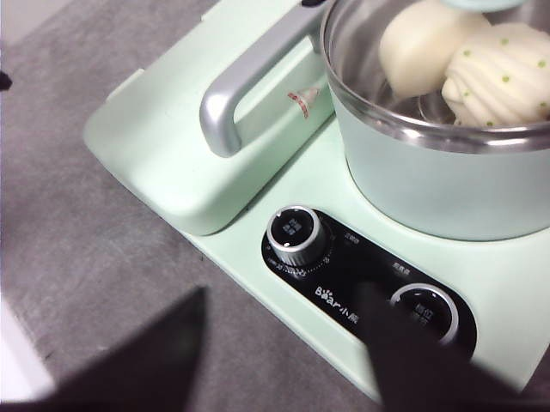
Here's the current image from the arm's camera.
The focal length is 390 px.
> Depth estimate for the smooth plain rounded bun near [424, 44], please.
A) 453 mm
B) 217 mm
B
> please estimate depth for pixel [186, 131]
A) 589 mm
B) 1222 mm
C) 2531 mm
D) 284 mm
D
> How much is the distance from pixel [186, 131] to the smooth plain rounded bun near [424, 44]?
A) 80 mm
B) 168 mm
B
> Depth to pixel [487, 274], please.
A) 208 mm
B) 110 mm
A
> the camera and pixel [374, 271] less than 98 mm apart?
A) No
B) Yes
A
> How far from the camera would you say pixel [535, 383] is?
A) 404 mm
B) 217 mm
B
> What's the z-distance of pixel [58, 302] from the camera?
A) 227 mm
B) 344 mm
B
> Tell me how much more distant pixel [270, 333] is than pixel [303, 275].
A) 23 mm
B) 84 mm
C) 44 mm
C
